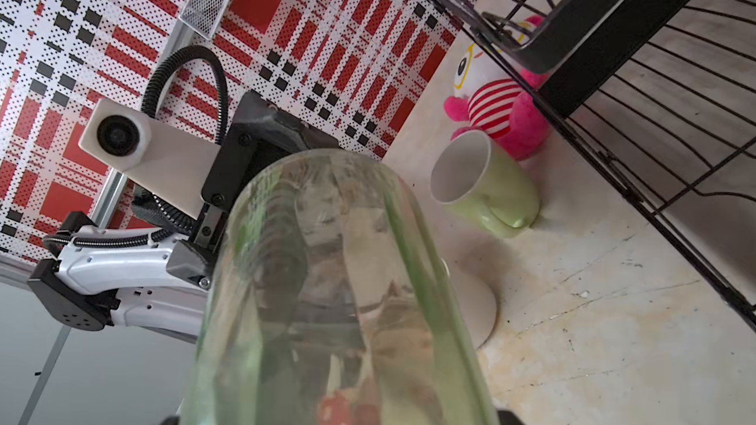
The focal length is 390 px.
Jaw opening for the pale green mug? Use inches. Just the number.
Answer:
3.0
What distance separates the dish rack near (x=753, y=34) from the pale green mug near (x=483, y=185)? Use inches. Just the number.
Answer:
9.2
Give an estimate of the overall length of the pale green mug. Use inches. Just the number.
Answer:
4.6
